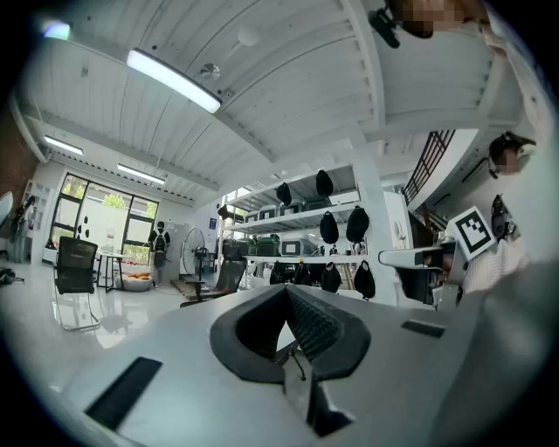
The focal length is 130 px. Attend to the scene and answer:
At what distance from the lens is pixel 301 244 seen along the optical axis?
4.077 ft

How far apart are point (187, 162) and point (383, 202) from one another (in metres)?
3.62

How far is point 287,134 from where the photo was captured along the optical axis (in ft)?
6.37

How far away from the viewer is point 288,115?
1.59 m

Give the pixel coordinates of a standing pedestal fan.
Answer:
[192, 247]

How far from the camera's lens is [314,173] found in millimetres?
1271

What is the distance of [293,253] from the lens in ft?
4.19

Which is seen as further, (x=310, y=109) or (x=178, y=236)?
(x=178, y=236)

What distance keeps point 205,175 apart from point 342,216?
10.716 ft

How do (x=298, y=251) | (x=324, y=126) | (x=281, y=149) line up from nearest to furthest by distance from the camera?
1. (x=298, y=251)
2. (x=324, y=126)
3. (x=281, y=149)

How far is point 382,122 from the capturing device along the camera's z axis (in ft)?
4.09

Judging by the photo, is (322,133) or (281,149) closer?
(322,133)

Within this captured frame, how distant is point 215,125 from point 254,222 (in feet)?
5.51

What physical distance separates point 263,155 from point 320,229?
1.78 meters

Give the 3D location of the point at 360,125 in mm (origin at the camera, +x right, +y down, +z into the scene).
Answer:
(1169, -1438, 1532)

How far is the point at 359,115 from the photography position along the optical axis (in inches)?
56.46

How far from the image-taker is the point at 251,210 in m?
2.45

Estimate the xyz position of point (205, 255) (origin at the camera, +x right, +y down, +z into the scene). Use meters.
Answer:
(-1.276, 0.569, 2.001)
